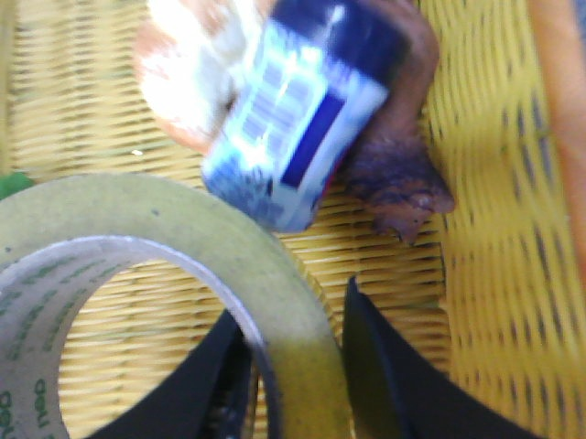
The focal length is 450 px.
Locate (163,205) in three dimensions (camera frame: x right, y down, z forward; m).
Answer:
(-0.026, -0.001, 0.093)

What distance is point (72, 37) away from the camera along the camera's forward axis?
25.7cm

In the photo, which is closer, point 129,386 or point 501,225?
point 501,225

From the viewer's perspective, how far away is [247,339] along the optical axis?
9.5 cm

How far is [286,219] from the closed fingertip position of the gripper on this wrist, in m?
0.063

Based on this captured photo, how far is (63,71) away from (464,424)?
26.5cm

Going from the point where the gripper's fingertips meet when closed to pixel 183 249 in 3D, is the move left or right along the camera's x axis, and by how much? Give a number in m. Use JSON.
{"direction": "left", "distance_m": 0.025}

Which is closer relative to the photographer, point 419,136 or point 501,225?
point 501,225

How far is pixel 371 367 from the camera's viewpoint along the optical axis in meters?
0.084

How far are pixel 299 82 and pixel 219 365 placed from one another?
0.097 meters

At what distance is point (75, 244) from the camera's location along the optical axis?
0.303ft

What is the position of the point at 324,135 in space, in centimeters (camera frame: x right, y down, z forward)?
(1.2, -2.5, 15.6)

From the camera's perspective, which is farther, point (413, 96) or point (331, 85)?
point (413, 96)

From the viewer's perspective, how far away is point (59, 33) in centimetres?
26.0

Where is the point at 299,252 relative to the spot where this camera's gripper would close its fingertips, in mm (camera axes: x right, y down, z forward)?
(2, -11, 93)

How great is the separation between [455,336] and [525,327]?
1.53 inches

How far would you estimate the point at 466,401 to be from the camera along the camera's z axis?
0.227 feet

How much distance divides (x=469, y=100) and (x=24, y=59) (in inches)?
9.42

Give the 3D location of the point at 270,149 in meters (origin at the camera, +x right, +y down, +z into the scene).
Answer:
(-0.007, -0.021, 0.157)

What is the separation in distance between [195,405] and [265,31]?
0.122 metres

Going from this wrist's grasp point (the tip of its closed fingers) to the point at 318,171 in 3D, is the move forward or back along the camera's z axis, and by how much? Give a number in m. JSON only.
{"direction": "forward", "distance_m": 0.047}

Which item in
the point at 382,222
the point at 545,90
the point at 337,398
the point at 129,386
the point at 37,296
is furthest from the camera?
the point at 129,386

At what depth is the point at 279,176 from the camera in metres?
0.162

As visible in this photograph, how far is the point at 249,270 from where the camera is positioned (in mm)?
94

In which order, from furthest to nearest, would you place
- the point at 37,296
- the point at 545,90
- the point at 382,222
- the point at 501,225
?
1. the point at 382,222
2. the point at 501,225
3. the point at 545,90
4. the point at 37,296

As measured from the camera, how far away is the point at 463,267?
0.183 metres

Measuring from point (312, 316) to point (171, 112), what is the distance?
0.135m
